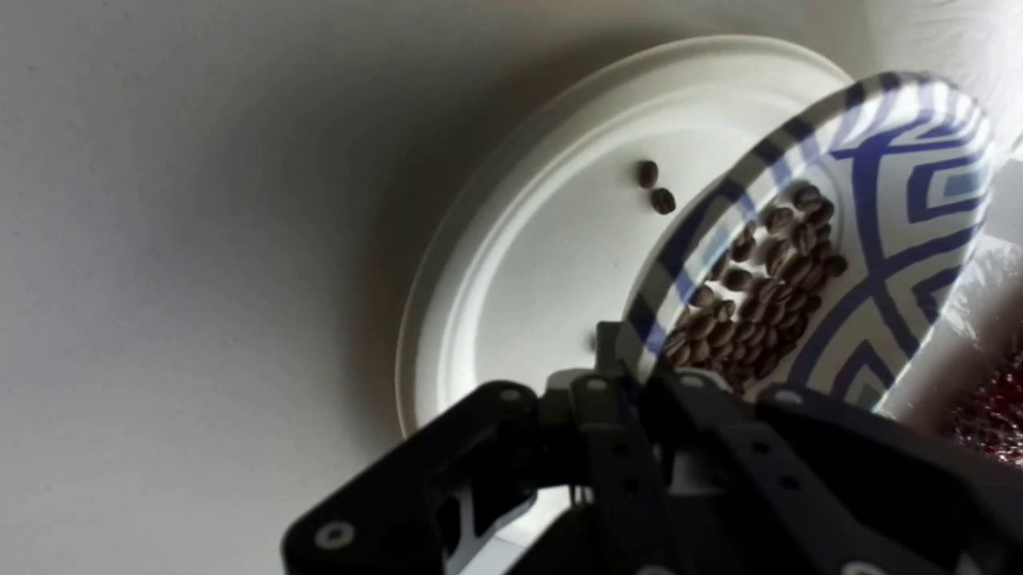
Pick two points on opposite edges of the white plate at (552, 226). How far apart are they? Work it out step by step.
True size ≈ 17.7 cm
Opposite edges: (399, 417), (745, 37)
Apparent size = √((745 - 399)² + (417 - 37)²) = 514 px
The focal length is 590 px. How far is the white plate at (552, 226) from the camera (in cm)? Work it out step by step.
Distance from the camera = focal length × true size / apparent size = 590 × 17.7 / 514 = 20.3 cm
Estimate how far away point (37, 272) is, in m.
0.155
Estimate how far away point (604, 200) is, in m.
0.208
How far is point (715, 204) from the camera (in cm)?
12.9
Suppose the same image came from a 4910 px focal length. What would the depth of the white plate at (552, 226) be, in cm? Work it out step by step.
Distance from the camera = focal length × true size / apparent size = 4910 × 17.7 / 514 = 169.1 cm
